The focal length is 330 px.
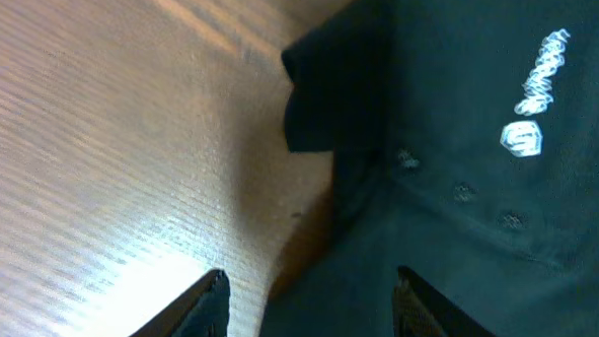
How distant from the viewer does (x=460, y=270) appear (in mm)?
191

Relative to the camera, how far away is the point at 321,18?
19.6 centimetres

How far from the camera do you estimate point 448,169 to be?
0.611 ft

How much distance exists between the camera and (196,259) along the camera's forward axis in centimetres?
17.9

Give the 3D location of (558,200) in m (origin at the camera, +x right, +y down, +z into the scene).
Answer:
(0.147, 0.018, 0.183)

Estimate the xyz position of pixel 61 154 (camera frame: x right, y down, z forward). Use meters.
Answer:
(-0.122, -0.007, 0.169)

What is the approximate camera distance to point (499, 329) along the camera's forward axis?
19.2 centimetres

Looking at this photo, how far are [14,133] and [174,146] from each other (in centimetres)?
7.7

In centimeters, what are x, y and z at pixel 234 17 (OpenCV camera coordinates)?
(-3.7, -8.6, 18.7)

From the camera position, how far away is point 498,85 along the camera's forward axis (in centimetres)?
18.0

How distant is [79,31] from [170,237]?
118 millimetres

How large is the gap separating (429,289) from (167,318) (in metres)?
0.057

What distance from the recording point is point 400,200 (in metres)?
0.194

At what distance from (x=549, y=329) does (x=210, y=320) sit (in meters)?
0.209

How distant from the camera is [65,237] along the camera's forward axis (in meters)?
0.168

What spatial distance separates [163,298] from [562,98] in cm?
24.3

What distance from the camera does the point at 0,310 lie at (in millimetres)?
162

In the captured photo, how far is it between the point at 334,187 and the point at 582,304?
0.519 feet
